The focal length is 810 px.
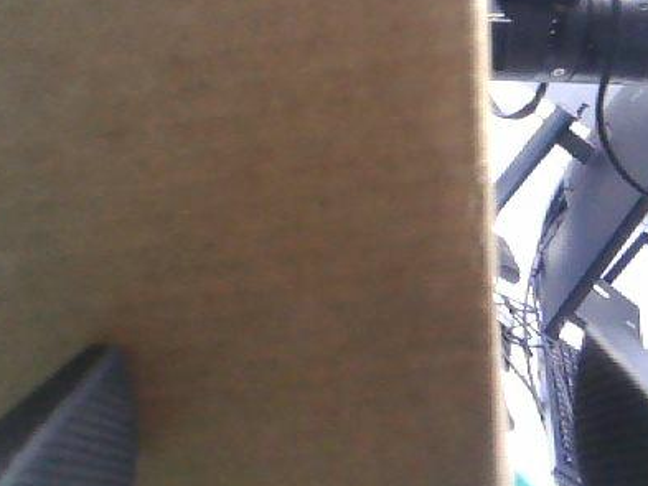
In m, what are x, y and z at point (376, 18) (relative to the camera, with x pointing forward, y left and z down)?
(0.101, -0.007, -0.028)

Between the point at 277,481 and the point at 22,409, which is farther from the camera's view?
the point at 277,481

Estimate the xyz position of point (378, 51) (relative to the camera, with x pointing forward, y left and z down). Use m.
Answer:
(0.103, -0.007, -0.025)

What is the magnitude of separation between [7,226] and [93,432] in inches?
1.22

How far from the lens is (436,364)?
11.7cm

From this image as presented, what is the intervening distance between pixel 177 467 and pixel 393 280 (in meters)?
0.04

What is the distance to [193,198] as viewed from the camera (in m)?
0.11

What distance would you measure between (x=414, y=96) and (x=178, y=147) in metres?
0.03

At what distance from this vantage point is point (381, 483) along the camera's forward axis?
124 millimetres

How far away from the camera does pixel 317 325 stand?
0.12 metres

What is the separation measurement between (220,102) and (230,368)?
0.04 m

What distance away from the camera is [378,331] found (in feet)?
0.38

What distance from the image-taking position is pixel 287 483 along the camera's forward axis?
12.5 cm

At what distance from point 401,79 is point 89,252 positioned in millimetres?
49

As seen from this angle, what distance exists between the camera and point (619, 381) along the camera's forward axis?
102 mm

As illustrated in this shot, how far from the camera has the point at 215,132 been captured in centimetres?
10.8

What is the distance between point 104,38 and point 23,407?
46 millimetres

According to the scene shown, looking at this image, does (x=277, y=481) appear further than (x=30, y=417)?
Yes

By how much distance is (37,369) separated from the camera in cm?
12.0

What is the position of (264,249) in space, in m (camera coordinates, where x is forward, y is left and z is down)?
(0.113, 0.008, 0.001)
